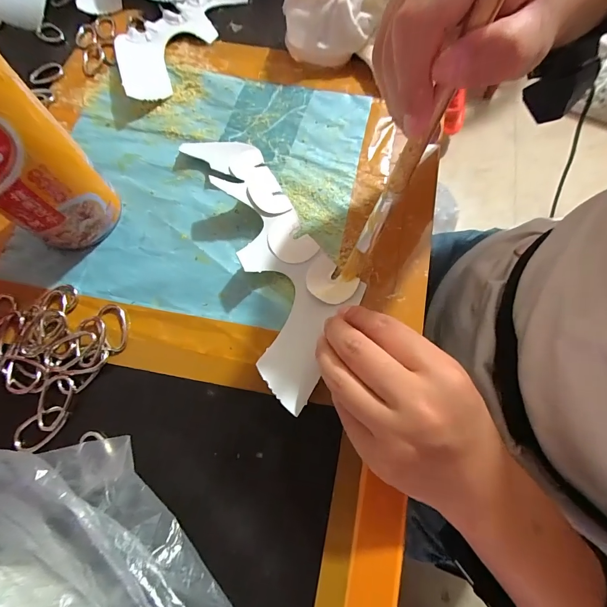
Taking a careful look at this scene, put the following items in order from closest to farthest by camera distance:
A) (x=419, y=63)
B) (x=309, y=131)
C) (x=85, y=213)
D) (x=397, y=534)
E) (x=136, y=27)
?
1. (x=419, y=63)
2. (x=397, y=534)
3. (x=85, y=213)
4. (x=309, y=131)
5. (x=136, y=27)

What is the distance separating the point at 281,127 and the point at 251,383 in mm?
210

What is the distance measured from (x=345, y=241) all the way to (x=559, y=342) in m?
0.16

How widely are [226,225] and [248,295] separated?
59mm

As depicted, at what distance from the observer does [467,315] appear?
315 mm

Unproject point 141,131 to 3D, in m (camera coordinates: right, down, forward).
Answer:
(-0.137, -0.145, 0.281)

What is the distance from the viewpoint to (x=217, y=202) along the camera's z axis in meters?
0.26

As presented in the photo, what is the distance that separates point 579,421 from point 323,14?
0.35 metres

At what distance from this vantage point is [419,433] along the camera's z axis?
0.507 ft

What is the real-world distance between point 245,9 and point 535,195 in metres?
1.28

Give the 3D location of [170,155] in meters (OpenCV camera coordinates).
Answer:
(-0.108, -0.119, 0.271)

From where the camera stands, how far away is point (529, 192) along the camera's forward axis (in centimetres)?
122.5

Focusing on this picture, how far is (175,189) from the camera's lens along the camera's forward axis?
0.863ft

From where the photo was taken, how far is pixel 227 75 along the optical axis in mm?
293

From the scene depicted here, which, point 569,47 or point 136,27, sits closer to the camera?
point 569,47

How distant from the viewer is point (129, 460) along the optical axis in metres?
0.18

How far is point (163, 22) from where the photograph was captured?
12.29 inches

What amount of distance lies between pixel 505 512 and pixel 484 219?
1.13 meters

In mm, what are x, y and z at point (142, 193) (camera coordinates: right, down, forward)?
(-126, -87, 263)

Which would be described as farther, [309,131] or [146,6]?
[146,6]

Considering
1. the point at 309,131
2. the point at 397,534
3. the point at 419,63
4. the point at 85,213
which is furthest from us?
the point at 309,131

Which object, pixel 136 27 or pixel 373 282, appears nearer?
pixel 373 282

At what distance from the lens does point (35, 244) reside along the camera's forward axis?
0.823 feet
